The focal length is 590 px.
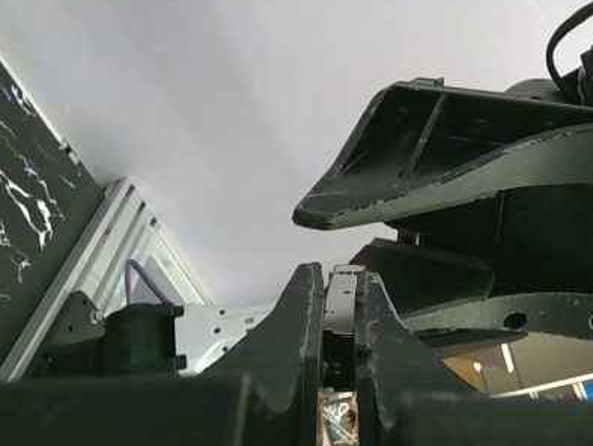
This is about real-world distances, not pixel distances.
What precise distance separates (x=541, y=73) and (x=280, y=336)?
704mm

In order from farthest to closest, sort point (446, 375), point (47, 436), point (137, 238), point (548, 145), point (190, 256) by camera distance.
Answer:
point (190, 256), point (137, 238), point (548, 145), point (446, 375), point (47, 436)

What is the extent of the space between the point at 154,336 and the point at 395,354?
1.565ft

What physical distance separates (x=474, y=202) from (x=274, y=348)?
0.157 meters

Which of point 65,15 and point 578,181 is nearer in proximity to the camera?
point 578,181

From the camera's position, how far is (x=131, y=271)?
0.779 meters

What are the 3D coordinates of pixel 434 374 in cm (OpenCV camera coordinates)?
(1.9, 2.1, 8.0)

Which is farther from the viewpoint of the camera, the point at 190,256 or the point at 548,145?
the point at 190,256

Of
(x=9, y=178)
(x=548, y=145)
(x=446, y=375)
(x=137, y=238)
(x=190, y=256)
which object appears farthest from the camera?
(x=190, y=256)

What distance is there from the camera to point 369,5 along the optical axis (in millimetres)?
665

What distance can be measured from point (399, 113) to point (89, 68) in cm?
61.5

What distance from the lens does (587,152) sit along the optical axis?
0.184 meters

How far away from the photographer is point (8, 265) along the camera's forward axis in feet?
1.955

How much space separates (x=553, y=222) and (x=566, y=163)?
3.7 cm

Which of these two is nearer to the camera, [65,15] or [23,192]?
[23,192]

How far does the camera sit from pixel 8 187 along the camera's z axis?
625 mm

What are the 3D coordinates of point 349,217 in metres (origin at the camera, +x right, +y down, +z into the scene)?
(0.015, -0.002, 0.167)

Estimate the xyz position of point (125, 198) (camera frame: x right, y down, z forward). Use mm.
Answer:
(-230, -34, 819)

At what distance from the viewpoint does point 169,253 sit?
0.883 m

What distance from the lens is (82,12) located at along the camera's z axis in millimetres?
698

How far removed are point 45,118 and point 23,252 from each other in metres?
0.192

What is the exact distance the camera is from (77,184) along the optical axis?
0.738 metres

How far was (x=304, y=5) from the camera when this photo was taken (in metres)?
0.671
